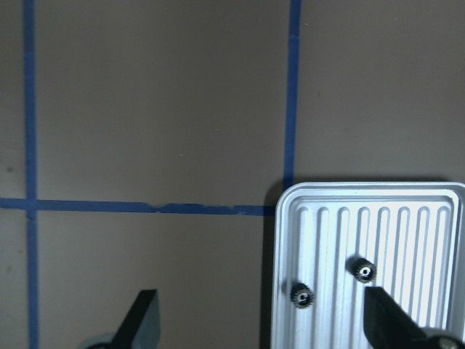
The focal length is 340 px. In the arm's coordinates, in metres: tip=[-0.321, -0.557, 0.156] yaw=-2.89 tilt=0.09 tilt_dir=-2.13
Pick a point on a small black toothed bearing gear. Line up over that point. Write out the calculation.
Small black toothed bearing gear: pixel (302, 297)
Where the gripper would land: (236, 225)
Gap right in the picture ≈ 0.063 m
Gap up in the picture ≈ -0.073 m
Picture right, in the arm's axes = (cos(yaw), sin(yaw)) = (cos(-2.89), sin(-2.89)) = (-0.969, -0.249)
Picture up, in the arm's axes = (-sin(yaw), cos(yaw)) = (0.249, -0.969)
Move = gap right * picture right + gap up * picture up = 0.063 * (-0.969, -0.249) + (-0.073) * (0.249, -0.969) = (-0.079, 0.055) m
New position = tip + move = (-0.321, -0.557) + (-0.079, 0.055) = (-0.400, -0.502) m
Length of the move = sqrt((-0.079)^2 + 0.055^2) = 0.096 m
Lined up before the move (within 0.02 m)? 0.096 >= 0.02, so no
